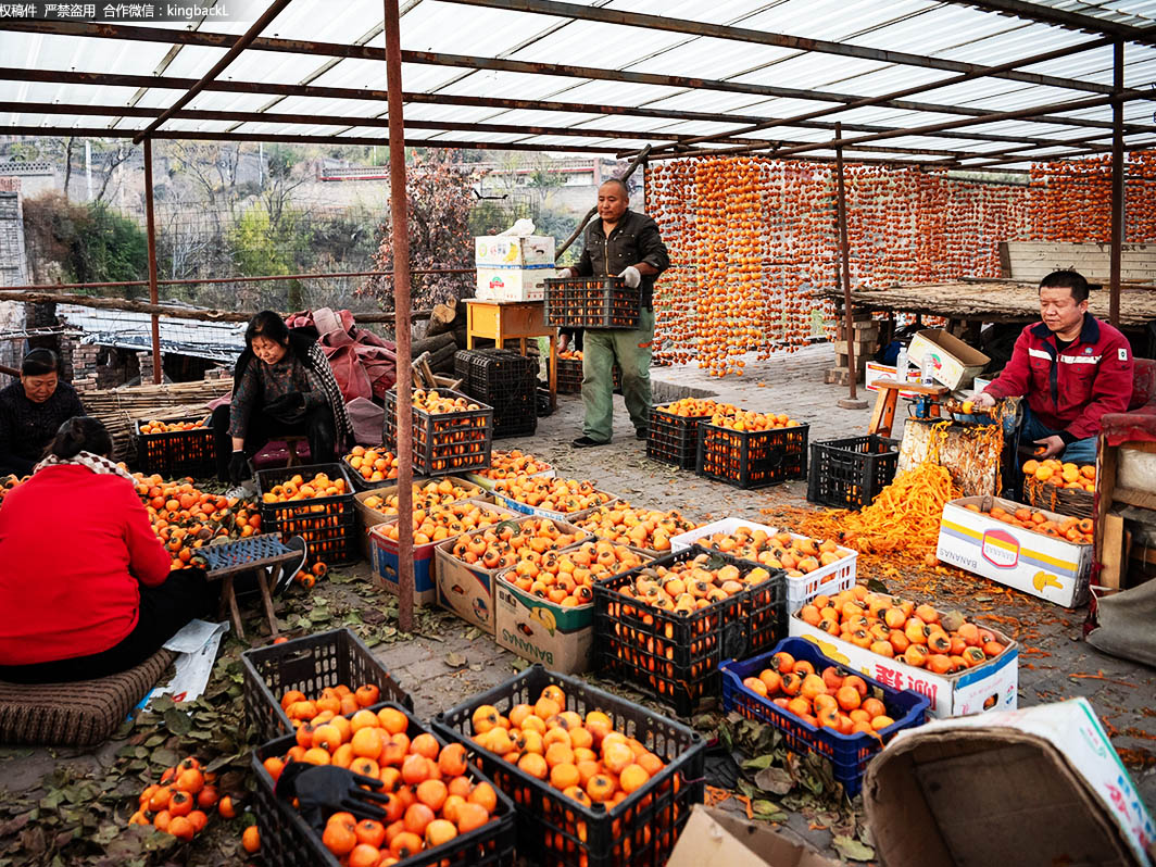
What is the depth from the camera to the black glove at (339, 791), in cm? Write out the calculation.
Edges: (275, 789), (389, 802)
Actual size across the line of sight ≈ 30.7 cm
Size in pixels = √((389 - 275)² + (802 - 789)²) = 115 px
Focal length ≈ 840 px
Distance = focal length · actual size / size in pixels = 840 · 30.7 / 115 = 224.2 cm
